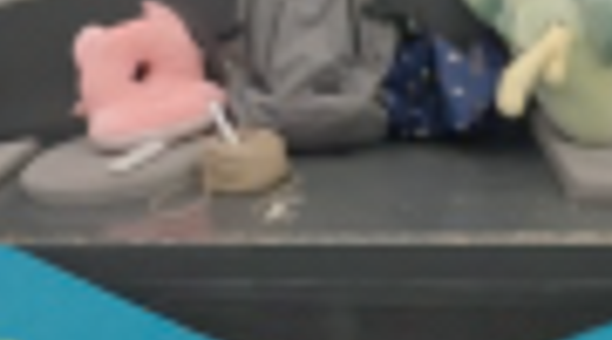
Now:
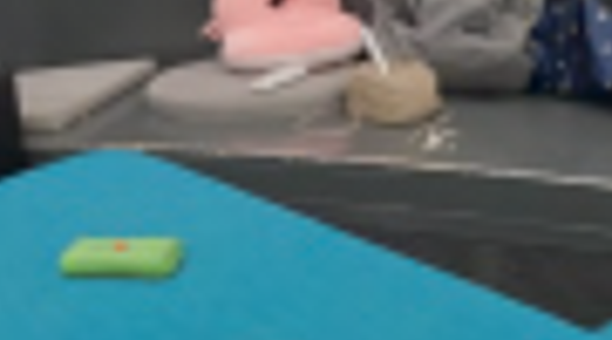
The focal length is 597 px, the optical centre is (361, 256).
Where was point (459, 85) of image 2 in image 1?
[313, 144]
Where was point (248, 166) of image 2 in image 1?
[99, 254]
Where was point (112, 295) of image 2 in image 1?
out of view
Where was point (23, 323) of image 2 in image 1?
out of view
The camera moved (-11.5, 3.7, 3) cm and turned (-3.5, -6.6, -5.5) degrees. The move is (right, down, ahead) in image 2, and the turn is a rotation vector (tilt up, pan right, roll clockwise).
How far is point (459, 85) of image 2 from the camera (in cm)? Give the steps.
Match in image 1: (313, 144)
Lens distortion: too large to triangulate
Depth by eye ≈ 106.4 cm
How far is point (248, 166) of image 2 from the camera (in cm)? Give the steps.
Match in image 1: (99, 254)
Lens distortion: too large to triangulate
Depth by eye ≈ 80.0 cm
